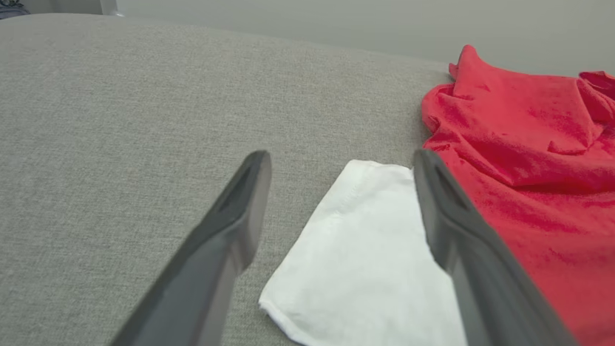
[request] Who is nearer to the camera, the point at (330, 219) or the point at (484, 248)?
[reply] Measured from the camera, the closer of the point at (330, 219) and the point at (484, 248) is the point at (484, 248).
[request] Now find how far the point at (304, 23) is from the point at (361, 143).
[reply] Measured point to point, the point at (361, 143) and the point at (304, 23) are 0.442 metres apart.
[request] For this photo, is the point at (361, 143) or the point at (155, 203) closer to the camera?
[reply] Between the point at (361, 143) and the point at (155, 203), the one closer to the camera is the point at (155, 203).
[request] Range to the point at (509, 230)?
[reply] The estimated depth of the point at (509, 230) from the camera is 0.227 metres.
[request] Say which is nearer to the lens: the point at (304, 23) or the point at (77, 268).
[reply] Out of the point at (304, 23) and the point at (77, 268), closest to the camera is the point at (77, 268).
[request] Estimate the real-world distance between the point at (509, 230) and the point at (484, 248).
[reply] The point at (509, 230) and the point at (484, 248) are 0.183 metres apart.
